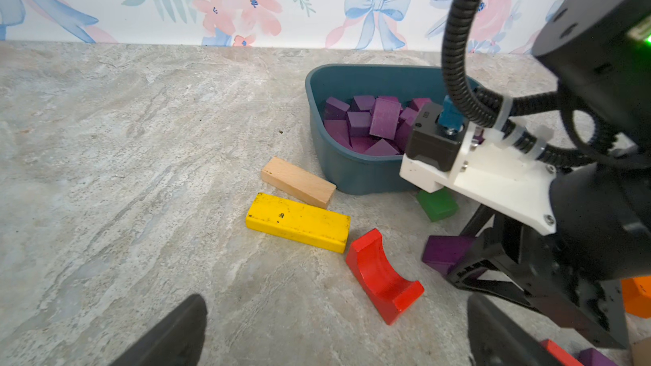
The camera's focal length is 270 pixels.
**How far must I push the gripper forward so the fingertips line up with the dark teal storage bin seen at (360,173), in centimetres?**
about 15.1 cm

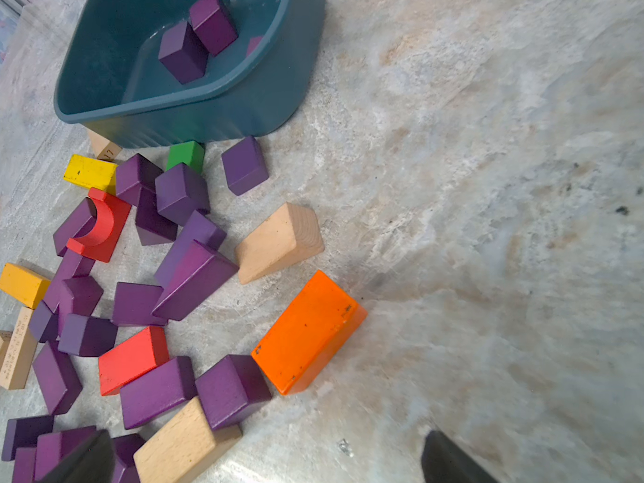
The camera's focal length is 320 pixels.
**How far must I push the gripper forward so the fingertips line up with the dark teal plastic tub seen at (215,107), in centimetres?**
about 17.8 cm

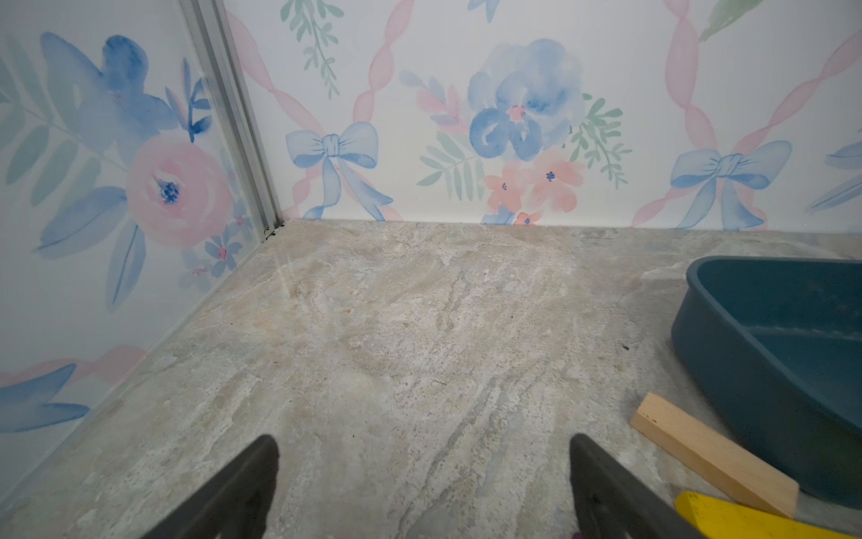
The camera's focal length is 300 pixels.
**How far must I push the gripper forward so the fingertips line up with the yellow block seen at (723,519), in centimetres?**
about 2.2 cm

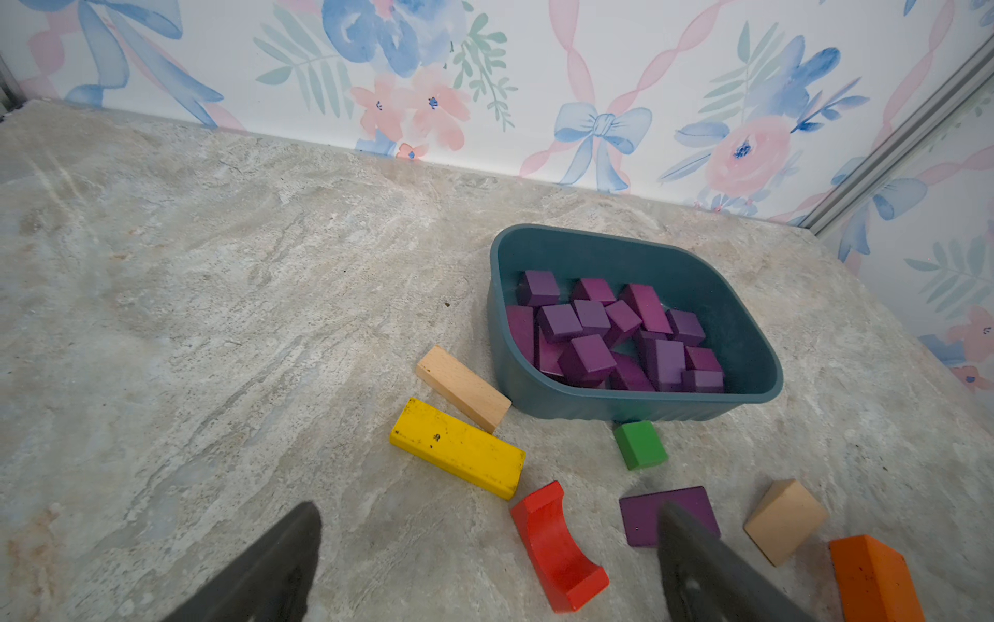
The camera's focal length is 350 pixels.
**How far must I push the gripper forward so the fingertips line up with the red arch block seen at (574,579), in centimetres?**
about 5.0 cm

